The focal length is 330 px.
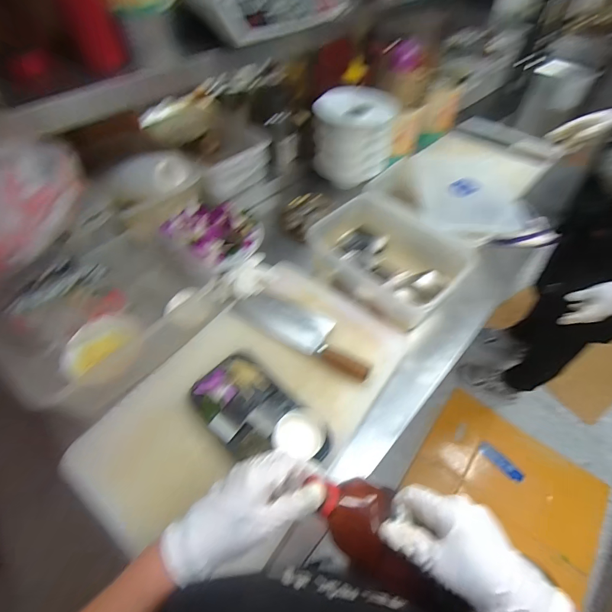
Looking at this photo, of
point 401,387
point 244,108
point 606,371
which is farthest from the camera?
point 606,371

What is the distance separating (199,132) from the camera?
904 millimetres

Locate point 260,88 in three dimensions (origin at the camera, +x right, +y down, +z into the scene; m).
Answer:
(-0.144, -0.682, 1.038)

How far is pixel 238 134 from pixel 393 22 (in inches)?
24.05

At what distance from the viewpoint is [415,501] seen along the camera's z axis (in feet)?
1.030

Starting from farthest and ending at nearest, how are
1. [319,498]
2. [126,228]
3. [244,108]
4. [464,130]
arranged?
1. [464,130]
2. [244,108]
3. [126,228]
4. [319,498]

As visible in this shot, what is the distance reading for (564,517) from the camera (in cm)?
115.4

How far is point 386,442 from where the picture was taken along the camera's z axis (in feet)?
1.834

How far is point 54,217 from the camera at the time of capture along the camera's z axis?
1.634 ft

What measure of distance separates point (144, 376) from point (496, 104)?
1508 mm

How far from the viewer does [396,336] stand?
0.669m

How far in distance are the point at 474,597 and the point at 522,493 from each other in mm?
1229

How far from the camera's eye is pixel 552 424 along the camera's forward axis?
135.7 centimetres

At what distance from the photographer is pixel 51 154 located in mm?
501

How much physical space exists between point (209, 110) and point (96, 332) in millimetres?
699

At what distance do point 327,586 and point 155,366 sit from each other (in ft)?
1.451

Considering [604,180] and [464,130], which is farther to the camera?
[464,130]

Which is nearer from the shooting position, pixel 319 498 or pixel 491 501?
pixel 319 498

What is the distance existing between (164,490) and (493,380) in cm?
133.6

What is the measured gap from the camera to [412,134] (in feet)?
3.240

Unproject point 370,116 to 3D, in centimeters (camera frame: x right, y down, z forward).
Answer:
(16.1, -47.5, 83.0)

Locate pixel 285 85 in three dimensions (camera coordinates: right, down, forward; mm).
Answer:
(-65, -705, 1060)

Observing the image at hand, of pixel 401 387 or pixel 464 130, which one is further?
pixel 464 130
